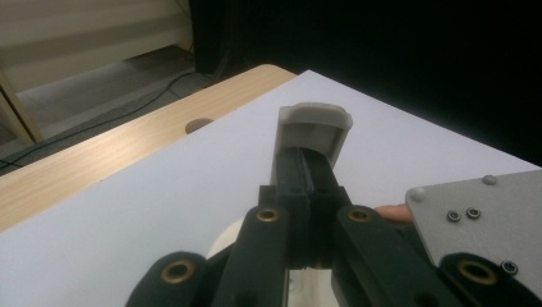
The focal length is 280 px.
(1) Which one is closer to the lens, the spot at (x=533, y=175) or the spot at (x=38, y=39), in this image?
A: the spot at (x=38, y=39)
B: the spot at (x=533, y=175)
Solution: B
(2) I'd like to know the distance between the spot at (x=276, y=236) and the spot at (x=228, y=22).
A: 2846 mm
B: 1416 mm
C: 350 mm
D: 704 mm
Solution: B
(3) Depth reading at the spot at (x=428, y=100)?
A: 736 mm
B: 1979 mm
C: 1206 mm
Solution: A
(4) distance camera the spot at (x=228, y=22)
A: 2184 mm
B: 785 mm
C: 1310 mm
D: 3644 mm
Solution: C
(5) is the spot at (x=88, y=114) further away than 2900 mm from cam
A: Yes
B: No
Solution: B
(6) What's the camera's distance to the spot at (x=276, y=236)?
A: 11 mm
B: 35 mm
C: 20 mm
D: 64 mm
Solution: D
